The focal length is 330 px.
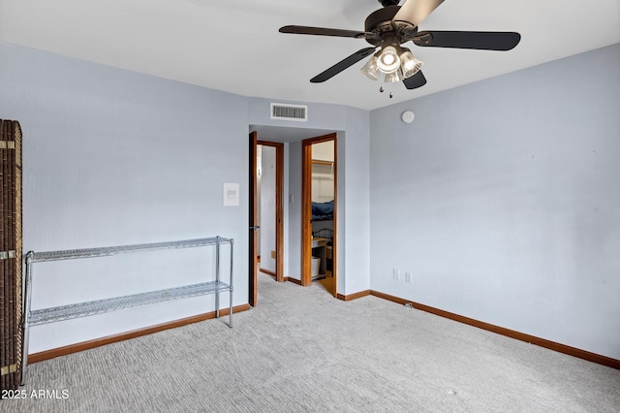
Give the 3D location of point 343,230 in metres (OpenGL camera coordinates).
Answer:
(0.41, -0.29, -4.03)

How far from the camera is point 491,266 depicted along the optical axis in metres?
3.11

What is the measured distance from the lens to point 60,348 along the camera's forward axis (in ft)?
8.46

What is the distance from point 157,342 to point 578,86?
4017 millimetres

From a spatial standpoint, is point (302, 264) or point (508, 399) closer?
point (508, 399)

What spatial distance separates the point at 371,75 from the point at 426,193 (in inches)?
81.8

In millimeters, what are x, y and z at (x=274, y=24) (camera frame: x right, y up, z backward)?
(-225, 1158, -2105)

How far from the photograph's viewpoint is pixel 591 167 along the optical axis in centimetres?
254

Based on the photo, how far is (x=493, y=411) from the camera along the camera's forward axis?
6.41 ft

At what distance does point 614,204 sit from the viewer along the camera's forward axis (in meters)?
2.44

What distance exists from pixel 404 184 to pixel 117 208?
2.94 meters

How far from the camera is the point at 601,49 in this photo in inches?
97.7

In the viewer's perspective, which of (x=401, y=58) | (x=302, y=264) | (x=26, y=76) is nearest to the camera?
(x=401, y=58)

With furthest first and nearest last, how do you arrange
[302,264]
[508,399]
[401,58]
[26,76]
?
[302,264] > [26,76] > [508,399] > [401,58]

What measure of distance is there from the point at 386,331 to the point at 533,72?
8.59 ft

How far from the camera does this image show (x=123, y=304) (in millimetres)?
2639

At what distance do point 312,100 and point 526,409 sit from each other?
3.25m

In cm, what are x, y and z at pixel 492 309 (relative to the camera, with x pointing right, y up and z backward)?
(171, -97, -310)

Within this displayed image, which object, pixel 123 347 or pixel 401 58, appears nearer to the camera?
pixel 401 58

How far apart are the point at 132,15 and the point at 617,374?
4057 millimetres

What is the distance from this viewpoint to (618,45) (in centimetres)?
240

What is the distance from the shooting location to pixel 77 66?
8.69ft

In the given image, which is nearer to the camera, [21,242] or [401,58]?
[401,58]
